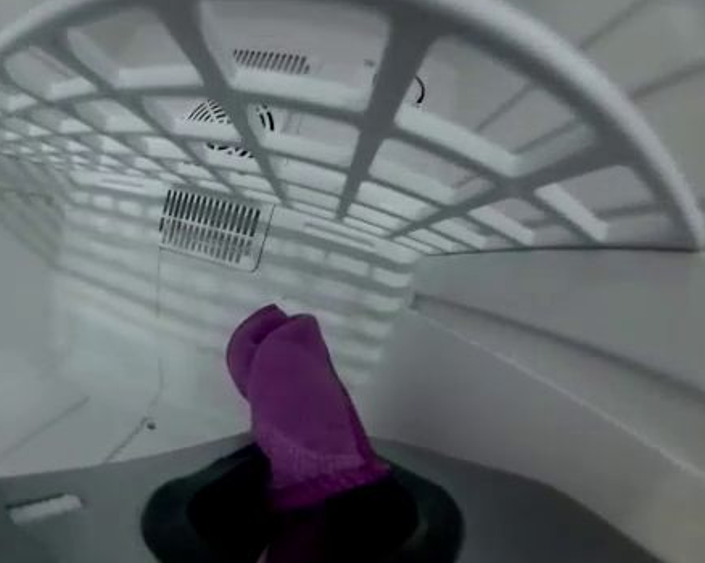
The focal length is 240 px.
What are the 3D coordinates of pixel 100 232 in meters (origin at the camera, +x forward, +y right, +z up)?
(0.152, -0.228, 0.055)

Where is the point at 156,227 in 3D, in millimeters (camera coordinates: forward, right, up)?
(163, -161, 51)

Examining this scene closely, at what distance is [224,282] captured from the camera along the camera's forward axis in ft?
0.572

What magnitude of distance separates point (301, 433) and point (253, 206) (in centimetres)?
16.3

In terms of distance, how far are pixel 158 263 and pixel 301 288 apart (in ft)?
0.415

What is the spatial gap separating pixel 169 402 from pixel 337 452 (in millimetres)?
194

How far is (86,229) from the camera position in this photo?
0.485 ft

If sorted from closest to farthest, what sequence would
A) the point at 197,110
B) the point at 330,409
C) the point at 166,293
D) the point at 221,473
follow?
the point at 221,473
the point at 330,409
the point at 197,110
the point at 166,293

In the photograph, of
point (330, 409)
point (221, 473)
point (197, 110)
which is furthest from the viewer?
point (197, 110)

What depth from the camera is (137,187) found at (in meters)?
0.158

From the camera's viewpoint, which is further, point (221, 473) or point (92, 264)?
point (92, 264)

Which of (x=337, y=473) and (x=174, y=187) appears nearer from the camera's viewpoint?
(x=337, y=473)

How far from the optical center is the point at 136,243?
0.160m

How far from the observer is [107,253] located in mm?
154

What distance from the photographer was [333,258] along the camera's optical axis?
18.3cm

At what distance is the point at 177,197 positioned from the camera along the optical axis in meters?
0.165

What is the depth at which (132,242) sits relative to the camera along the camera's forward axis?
0.160 meters

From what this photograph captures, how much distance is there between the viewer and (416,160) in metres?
0.142

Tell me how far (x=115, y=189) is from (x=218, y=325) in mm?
165

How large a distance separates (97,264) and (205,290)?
0.122m

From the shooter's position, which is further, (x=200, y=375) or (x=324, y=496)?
(x=200, y=375)

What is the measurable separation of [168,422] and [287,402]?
188 mm

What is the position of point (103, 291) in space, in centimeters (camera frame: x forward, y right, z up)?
(15.4, -22.8, -0.2)
